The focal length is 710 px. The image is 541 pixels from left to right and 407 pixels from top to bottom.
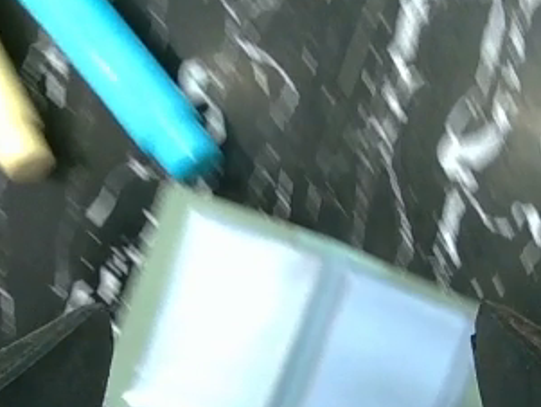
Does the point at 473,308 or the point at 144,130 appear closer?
the point at 473,308

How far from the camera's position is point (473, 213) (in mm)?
280

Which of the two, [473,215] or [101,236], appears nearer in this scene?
[473,215]

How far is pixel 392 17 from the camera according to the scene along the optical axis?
0.979ft

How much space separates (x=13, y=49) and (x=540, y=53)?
0.27 metres

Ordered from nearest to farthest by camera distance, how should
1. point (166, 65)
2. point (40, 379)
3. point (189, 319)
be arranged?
point (40, 379) < point (189, 319) < point (166, 65)

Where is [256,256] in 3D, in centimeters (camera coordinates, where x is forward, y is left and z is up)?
(29.7, 0.6, -2.2)

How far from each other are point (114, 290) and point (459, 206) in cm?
17.7

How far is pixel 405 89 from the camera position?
0.29 metres

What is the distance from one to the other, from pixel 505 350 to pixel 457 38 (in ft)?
0.61

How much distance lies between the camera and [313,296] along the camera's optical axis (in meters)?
0.30

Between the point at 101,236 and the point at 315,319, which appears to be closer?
the point at 315,319

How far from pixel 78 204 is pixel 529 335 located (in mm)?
288

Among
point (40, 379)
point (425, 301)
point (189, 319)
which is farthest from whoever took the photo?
point (189, 319)

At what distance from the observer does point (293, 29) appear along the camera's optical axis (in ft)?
1.04

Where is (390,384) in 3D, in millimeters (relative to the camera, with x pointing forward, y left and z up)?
(280, -49, -73)

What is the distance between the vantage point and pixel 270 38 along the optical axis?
1.061 feet

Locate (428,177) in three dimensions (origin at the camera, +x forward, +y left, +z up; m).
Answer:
(0.289, -0.065, 0.011)

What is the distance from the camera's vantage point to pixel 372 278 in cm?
28.6

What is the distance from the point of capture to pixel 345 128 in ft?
1.00

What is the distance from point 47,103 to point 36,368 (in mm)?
295

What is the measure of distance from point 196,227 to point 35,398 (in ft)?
0.63

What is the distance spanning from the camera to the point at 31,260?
1.255 ft
